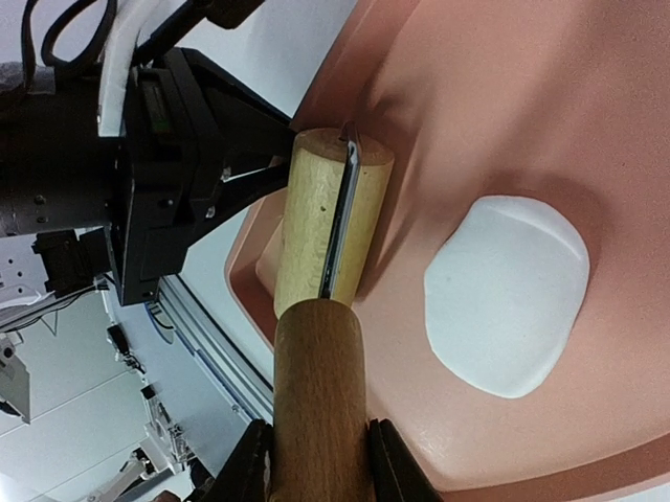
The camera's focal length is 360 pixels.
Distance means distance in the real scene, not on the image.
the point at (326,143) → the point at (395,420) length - 18 centimeters
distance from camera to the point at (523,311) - 13 centimeters
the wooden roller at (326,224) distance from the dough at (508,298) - 8 centimeters
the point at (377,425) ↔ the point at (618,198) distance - 11 centimeters
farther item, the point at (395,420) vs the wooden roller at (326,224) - the point at (395,420)
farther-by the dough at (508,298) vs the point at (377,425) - 5 centimeters
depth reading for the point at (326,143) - 14 centimeters
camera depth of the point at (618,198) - 10 centimeters
